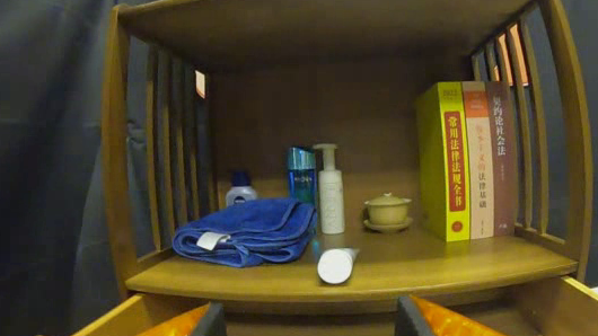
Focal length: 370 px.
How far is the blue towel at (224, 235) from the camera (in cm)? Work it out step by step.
Actual size ≈ 21.4 cm
Opposite edges: (171, 242), (312, 225)
Size in the image = √((312 − 171)² + (242 − 225)²) = 142 px
Depth = focal length × actual size ÷ size in the image = 370 × 21.4 ÷ 142 = 55.8 cm
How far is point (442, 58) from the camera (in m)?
0.741
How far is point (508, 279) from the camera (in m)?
0.351
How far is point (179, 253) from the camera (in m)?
0.523
